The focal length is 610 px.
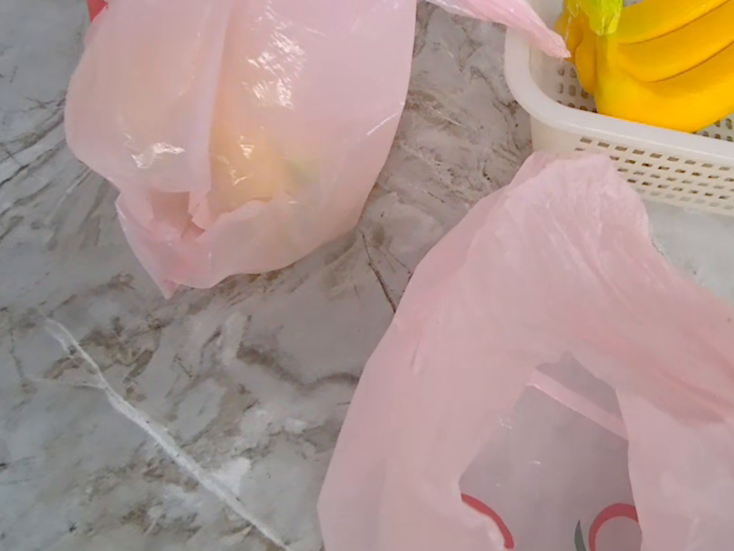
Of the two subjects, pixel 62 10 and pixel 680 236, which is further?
pixel 62 10

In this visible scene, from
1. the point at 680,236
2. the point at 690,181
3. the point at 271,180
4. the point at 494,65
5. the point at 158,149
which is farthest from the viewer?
the point at 494,65

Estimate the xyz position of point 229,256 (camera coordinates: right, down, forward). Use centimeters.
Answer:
(-6.5, -0.8, 33.0)

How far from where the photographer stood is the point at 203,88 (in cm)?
28.0

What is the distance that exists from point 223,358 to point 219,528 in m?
0.085

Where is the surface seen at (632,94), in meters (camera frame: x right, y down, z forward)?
(0.167, -0.107, 0.363)

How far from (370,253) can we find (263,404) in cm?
10.4

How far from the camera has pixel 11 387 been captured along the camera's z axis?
0.367 meters

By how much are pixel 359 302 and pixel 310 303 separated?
0.028 metres

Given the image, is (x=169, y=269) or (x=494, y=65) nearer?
(x=169, y=269)

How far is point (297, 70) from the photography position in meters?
0.282

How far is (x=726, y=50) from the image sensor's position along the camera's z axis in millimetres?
391

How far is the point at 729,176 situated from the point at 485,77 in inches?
7.40

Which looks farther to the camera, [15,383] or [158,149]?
[15,383]

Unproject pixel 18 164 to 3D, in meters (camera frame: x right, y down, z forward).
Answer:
(-0.200, -0.061, 0.423)

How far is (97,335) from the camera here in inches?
14.84

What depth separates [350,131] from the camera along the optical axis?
30.5cm

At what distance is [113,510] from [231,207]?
0.506ft

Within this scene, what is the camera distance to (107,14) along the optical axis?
294 millimetres

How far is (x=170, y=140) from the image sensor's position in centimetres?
28.8

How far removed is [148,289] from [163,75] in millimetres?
145

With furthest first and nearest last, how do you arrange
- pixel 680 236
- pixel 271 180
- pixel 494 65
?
1. pixel 494 65
2. pixel 680 236
3. pixel 271 180

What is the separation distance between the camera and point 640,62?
39.0 centimetres
